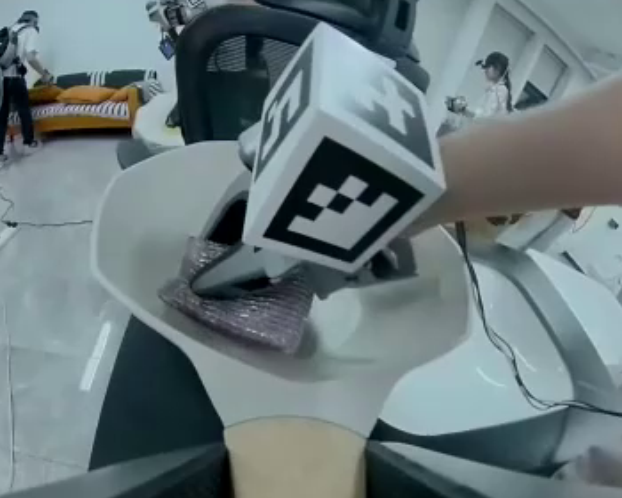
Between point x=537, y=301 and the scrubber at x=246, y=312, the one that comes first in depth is the scrubber at x=246, y=312.
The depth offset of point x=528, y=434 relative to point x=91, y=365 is -60 centimeters.
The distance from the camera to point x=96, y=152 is 216 centimeters.
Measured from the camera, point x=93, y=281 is 110 centimeters away.
